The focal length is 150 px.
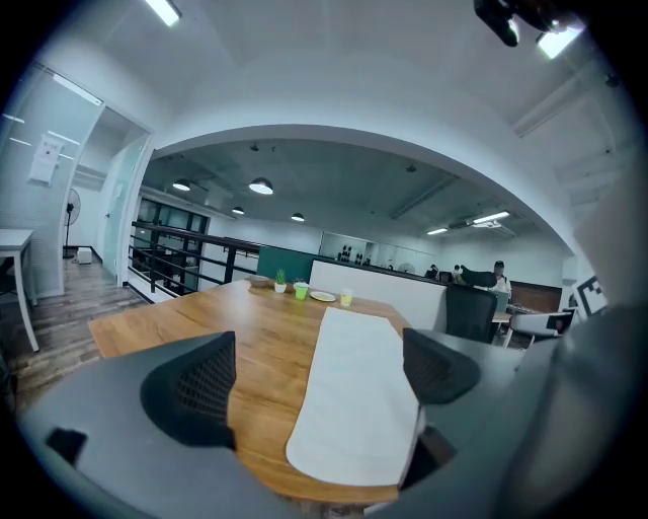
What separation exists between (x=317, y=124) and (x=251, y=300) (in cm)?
153.5

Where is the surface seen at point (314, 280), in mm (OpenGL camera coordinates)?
(-60, -155, -1076)

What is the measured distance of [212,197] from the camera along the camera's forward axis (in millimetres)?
4313

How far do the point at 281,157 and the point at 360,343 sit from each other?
4.051 m

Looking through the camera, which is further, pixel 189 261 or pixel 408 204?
pixel 189 261

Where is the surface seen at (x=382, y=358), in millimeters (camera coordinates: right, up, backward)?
(176, -296, -388)

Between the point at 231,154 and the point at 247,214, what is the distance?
2650 millimetres

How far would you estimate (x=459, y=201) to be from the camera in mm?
3198

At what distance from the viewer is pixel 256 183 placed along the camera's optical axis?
2764mm

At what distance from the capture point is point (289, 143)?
9.012 ft

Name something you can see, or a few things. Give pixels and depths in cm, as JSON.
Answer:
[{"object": "towel", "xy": [354, 396], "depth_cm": 24.5}]

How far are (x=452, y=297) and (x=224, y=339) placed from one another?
1.389 metres

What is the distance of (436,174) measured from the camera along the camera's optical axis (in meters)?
2.713

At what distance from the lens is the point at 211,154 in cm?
306.5

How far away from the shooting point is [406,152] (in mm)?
1196

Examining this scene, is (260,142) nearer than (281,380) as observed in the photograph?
No

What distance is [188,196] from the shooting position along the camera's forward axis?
3779 millimetres

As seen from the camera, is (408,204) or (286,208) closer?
(408,204)
